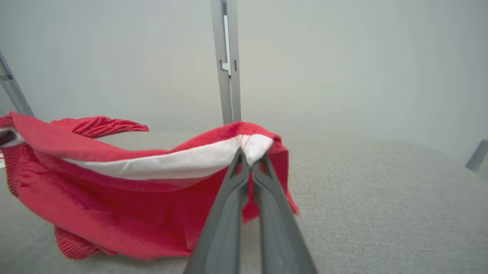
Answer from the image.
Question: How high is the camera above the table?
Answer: roughly 7.8in

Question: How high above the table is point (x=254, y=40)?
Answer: roughly 7.8in

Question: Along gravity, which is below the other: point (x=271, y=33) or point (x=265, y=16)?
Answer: point (x=271, y=33)

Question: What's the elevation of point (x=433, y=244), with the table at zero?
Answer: roughly 0.0in

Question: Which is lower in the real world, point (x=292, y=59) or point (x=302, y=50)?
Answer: point (x=292, y=59)

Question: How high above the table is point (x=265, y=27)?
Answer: roughly 9.3in

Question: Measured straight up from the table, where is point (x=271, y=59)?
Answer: roughly 5.5in

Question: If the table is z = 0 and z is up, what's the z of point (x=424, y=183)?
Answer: roughly 0.0in

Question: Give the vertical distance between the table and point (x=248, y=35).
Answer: roughly 8.5in

